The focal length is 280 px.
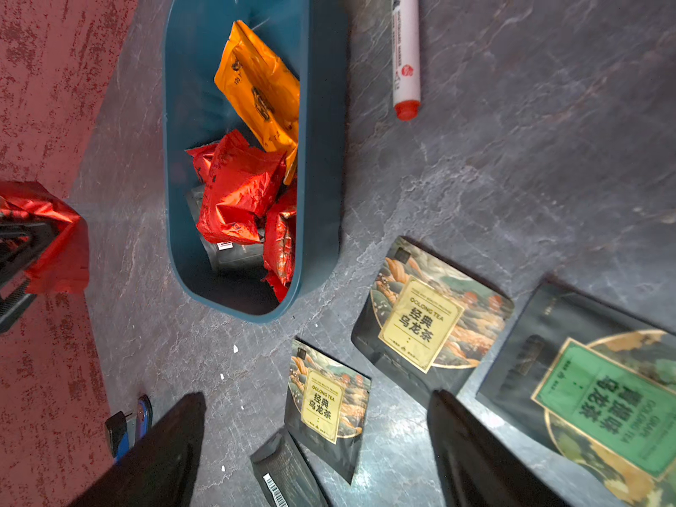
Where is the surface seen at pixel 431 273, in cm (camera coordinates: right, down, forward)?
(6.0, 1.2, 19.2)

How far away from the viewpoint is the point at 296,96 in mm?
223

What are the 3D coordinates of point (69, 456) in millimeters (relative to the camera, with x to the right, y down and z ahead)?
(-561, 396, 551)

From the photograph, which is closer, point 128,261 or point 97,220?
point 128,261

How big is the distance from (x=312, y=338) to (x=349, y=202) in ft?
0.390

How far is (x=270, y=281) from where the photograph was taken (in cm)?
22.6

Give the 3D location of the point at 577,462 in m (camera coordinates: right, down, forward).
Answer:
(0.125, 0.103, 0.165)

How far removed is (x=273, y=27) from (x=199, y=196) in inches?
6.05

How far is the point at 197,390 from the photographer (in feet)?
1.222

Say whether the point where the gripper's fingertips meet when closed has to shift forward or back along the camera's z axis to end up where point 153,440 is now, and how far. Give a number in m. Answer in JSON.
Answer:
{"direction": "back", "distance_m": 0.028}

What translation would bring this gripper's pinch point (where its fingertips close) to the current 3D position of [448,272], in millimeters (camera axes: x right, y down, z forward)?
(77, -38, 91)

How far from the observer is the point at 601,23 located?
14.4 cm

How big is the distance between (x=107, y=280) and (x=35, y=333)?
24.8 cm

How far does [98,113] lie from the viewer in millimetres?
483

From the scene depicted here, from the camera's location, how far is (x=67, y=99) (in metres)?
0.464

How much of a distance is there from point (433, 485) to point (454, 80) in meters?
0.251

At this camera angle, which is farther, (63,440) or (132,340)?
(63,440)

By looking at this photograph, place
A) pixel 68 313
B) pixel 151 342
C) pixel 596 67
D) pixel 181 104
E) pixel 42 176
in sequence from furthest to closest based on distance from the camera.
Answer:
pixel 68 313 > pixel 42 176 > pixel 151 342 > pixel 181 104 > pixel 596 67

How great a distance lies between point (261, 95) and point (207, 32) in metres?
0.091

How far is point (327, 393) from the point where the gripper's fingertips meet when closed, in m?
0.166

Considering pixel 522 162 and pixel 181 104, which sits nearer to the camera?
pixel 522 162

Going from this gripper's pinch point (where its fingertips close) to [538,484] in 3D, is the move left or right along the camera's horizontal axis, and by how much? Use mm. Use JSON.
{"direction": "right", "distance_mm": 51}

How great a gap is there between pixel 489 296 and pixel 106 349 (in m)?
0.716

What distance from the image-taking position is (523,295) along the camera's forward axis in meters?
0.171

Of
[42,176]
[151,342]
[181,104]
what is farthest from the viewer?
[42,176]

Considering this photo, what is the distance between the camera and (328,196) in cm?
19.6

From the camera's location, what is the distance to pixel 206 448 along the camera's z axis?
372mm
